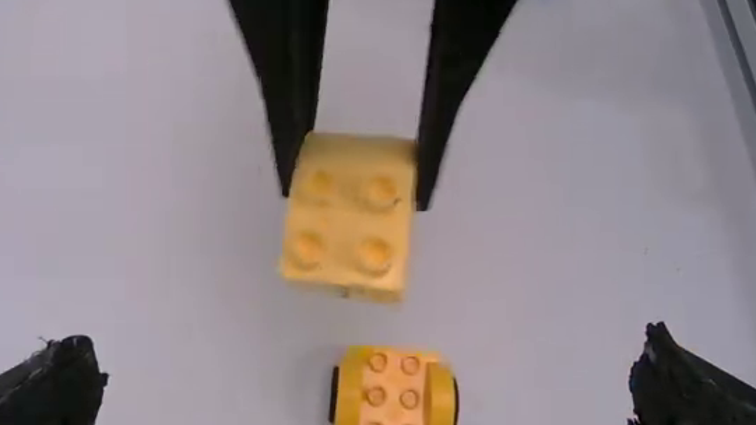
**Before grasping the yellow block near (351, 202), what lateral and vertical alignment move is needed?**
3 millimetres left, 3 millimetres up

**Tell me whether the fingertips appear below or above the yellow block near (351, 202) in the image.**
below

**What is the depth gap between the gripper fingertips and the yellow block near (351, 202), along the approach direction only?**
54 millimetres

